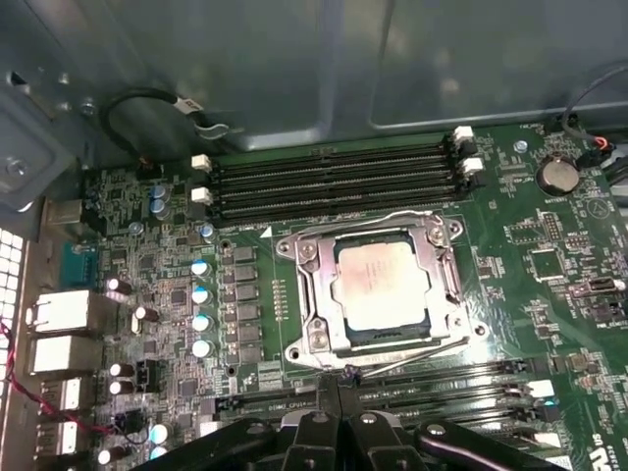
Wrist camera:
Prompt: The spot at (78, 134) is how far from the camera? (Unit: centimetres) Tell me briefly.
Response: From the lens, the spot at (78, 134) is about 18.0 centimetres away.

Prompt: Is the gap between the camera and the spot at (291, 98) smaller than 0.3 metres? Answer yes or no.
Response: yes

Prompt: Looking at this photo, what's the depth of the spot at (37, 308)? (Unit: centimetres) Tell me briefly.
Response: From where the picture was taken, the spot at (37, 308) is about 17.5 centimetres away.

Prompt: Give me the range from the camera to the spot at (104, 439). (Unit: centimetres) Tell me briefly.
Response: Relative to the camera, the spot at (104, 439) sits at a depth of 18.1 centimetres.

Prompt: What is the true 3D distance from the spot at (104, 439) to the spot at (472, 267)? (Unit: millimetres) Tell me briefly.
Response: The distance of the spot at (104, 439) from the spot at (472, 267) is about 202 millimetres.

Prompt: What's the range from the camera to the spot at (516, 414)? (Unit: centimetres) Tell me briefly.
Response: From the lens, the spot at (516, 414) is about 17.9 centimetres away.

